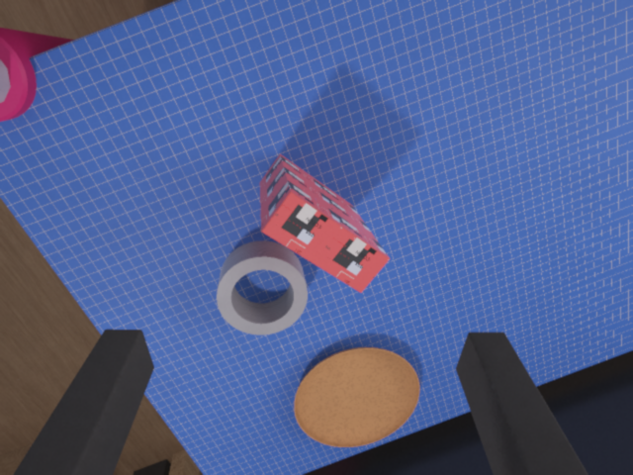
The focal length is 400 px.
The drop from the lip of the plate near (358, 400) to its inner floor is 18 millimetres.
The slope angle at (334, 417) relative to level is 0°.
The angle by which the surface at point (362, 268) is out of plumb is 90°.
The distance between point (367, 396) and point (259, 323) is 244 millimetres.
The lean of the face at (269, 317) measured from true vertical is 1°.
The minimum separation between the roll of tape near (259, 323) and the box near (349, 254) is 52 millimetres.
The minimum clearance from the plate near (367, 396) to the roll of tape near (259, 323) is 94 millimetres.
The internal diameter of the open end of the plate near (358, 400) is 192 millimetres.
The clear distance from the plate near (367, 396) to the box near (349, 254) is 177 millimetres.
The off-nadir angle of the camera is 24°.
